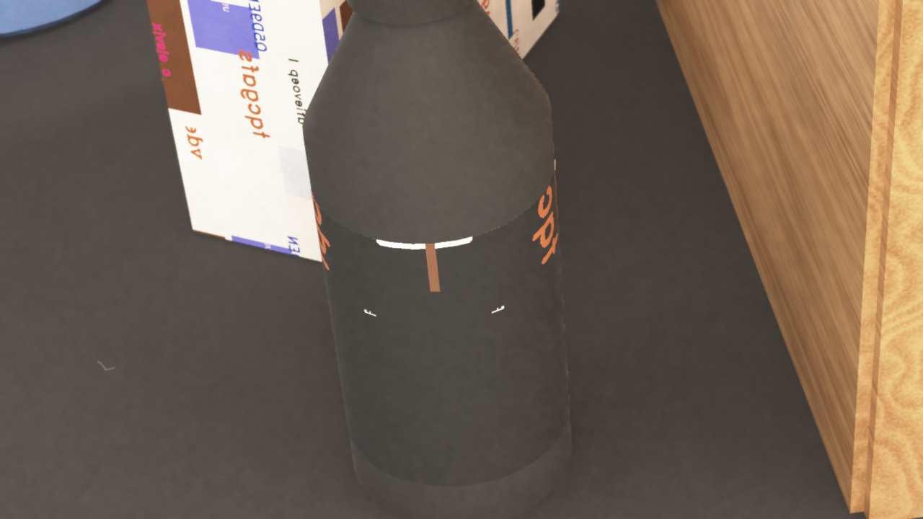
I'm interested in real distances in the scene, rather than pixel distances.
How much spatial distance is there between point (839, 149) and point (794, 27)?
0.146ft

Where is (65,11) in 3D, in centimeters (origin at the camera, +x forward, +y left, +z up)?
(72.4, 14.4, 9.0)

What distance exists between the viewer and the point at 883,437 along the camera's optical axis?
0.484 m

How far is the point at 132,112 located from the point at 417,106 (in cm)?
25.8

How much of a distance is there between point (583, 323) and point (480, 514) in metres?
0.084

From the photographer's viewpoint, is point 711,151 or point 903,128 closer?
point 903,128

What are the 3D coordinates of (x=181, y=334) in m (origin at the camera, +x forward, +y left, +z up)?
(0.583, 0.082, -0.022)

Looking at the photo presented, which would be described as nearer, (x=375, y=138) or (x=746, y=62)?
(x=375, y=138)

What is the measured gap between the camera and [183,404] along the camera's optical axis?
55.8cm

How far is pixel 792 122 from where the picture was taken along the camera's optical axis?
1.680 ft

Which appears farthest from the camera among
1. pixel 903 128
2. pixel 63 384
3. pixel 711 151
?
pixel 711 151

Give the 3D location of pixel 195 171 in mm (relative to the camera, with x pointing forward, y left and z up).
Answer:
(604, 81, 26)

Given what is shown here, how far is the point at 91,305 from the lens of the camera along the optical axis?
0.597 meters

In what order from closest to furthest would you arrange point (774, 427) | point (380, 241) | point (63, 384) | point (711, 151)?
point (380, 241)
point (774, 427)
point (63, 384)
point (711, 151)

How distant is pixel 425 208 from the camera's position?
44.9cm

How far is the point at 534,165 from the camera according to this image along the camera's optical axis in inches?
18.05

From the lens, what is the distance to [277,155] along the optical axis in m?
0.584

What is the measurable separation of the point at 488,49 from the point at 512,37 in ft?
0.738

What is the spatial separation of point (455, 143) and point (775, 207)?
135mm

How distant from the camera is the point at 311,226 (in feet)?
1.956

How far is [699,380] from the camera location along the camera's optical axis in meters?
0.549

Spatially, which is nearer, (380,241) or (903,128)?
(903,128)

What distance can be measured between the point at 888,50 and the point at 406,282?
121 millimetres
